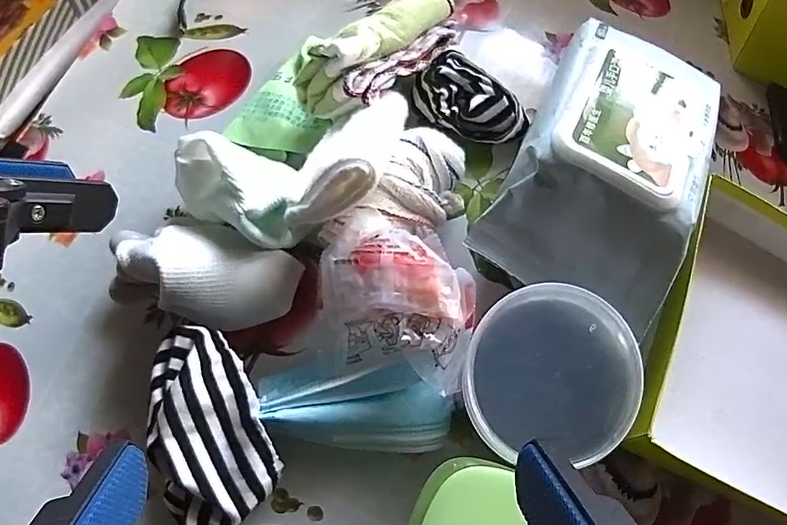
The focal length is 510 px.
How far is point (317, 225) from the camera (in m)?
0.221
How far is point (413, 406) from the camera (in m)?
0.215
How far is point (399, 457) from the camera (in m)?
0.229
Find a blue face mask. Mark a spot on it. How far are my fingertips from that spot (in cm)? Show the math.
Where the fingertips would meet: at (332, 445), depth ≈ 12.9 cm
Blue face mask: at (381, 408), depth ≈ 21.4 cm
Ahead = object depth - fingertip depth = 21.4 - 12.9 = 8.5 cm
Right of the fingertips ≈ 2.2 cm
Down from the fingertips ≈ 0.8 cm
Total distance = √(ahead² + right² + down²) = √(8.5² + 2.2² + 0.8²) = 8.8 cm
